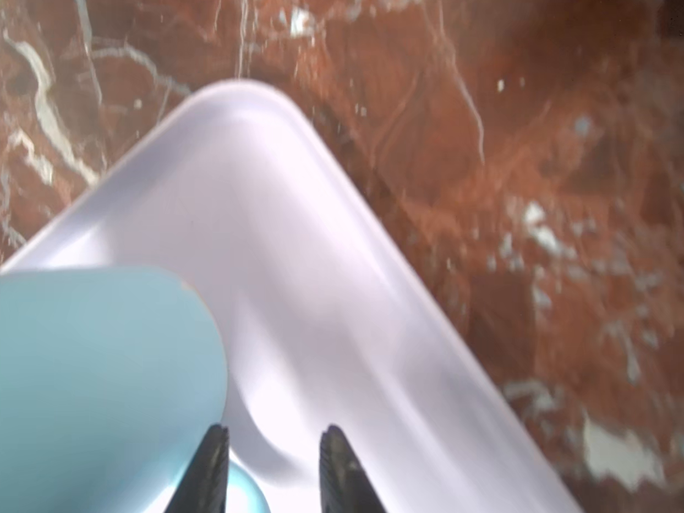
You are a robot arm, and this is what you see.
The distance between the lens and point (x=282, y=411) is 5.5 in.
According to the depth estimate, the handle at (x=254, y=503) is 5.4 in from the camera.
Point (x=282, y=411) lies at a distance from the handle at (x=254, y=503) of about 1.2 in.
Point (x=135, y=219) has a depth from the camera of 5.7 in.
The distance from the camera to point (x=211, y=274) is 5.6 in.
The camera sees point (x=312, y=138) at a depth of 5.1 in.
